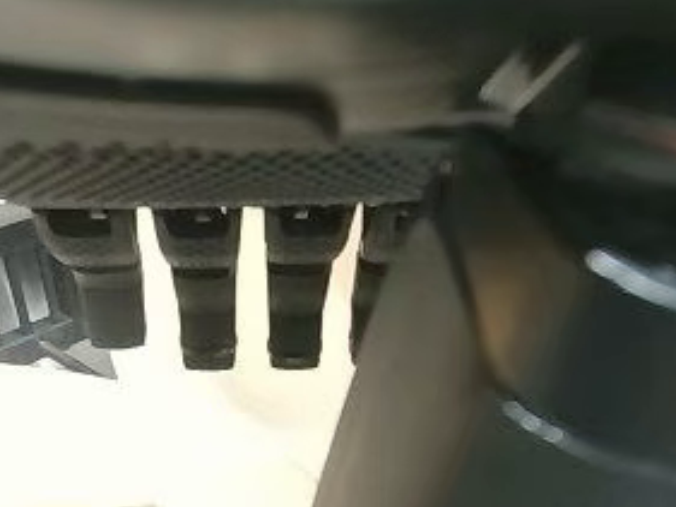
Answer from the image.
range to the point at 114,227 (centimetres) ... 12.6
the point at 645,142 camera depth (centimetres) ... 5.3
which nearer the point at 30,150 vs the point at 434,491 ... point at 434,491
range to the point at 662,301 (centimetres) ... 4.6
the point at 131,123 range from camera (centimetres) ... 6.8
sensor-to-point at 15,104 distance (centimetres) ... 6.5
